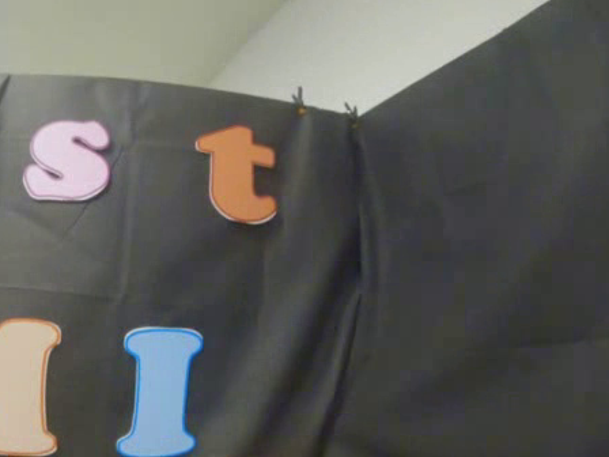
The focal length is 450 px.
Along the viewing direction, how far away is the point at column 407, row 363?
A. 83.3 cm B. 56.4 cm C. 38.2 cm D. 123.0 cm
A.
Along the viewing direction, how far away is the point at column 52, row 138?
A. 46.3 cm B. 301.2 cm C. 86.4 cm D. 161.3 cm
C.
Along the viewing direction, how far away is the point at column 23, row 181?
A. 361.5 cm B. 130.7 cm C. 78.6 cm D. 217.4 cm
C.
